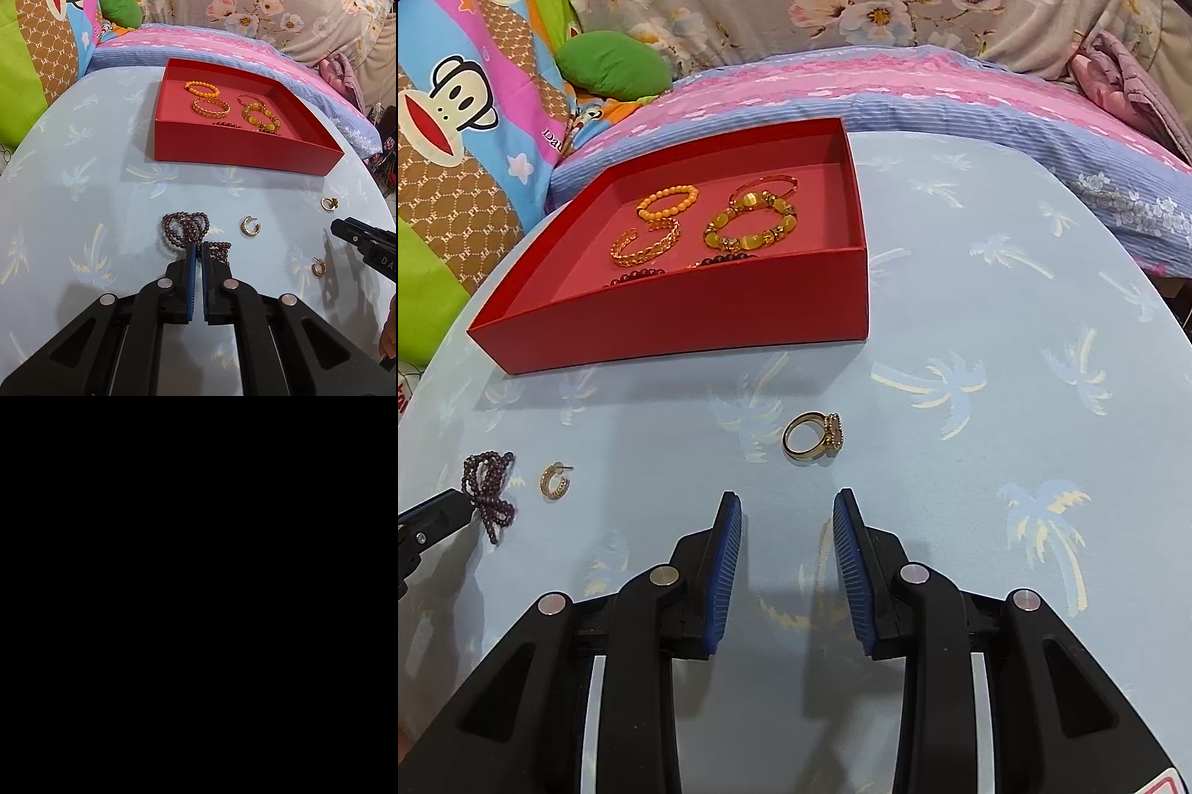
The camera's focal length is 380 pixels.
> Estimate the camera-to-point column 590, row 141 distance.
I'd estimate 21.5in.
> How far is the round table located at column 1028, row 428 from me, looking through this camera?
The camera is 5.3in from the round table located at column 1028, row 428.
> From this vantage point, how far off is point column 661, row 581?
Estimated at 2.9in.
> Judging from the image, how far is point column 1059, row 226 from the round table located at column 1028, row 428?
7.6in or so.
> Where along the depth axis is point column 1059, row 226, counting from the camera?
Somewhere near 8.4in.
